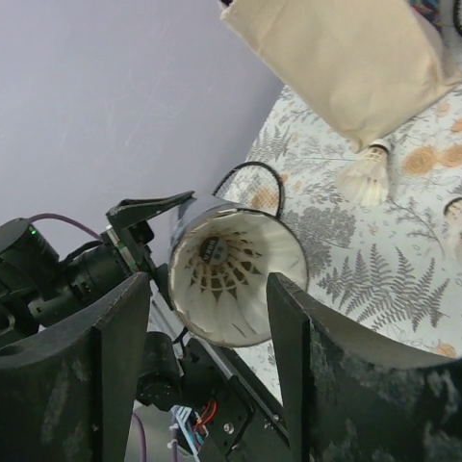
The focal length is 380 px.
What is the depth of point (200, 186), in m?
0.80
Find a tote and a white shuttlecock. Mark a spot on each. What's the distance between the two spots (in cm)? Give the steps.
Tote: at (367, 63), depth ≈ 44.3 cm
White shuttlecock: at (363, 185), depth ≈ 44.9 cm
Gap in the image plane ≈ 14.4 cm
Depth gap = 44.9 - 44.3 = 0.6 cm
Straight-line distance = sqrt(gap in the image plane^2 + depth gap^2) = sqrt(14.4^2 + 0.6^2) = 14.4 cm
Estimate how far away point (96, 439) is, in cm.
8.4
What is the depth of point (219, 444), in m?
0.50
